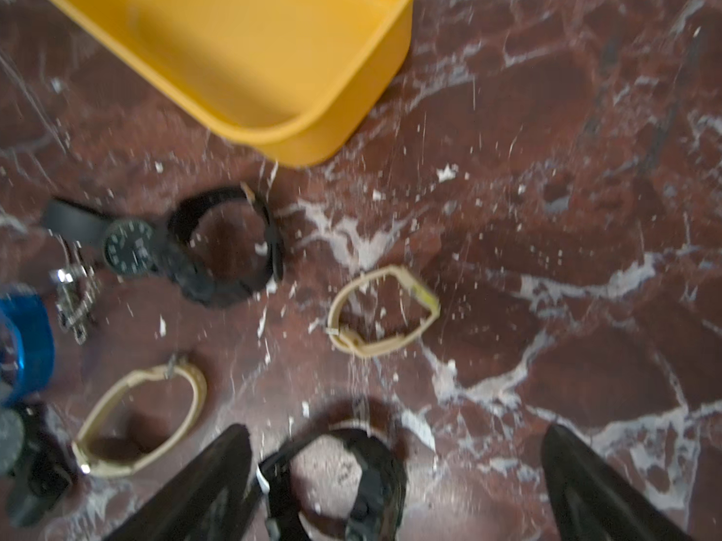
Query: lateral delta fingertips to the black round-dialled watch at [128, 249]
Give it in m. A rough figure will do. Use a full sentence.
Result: Measured left/right from the fingertips, the black round-dialled watch at [128, 249] sits 0.19 m left.
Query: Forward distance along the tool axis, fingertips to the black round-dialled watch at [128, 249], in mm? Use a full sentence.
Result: The axial distance from the jaws to the black round-dialled watch at [128, 249] is 147 mm.
